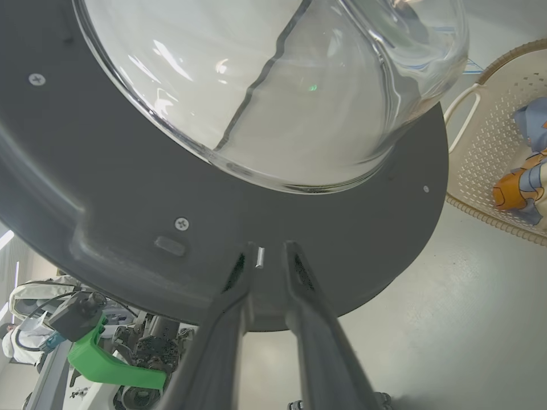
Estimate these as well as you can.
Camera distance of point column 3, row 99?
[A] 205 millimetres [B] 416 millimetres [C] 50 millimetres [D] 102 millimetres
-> [D] 102 millimetres
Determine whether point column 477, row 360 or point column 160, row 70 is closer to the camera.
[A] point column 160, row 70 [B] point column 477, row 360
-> [A] point column 160, row 70
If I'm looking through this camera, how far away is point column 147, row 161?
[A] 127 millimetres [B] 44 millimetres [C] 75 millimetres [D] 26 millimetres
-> [A] 127 millimetres
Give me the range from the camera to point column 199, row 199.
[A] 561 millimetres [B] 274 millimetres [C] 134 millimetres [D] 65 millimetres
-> [C] 134 millimetres
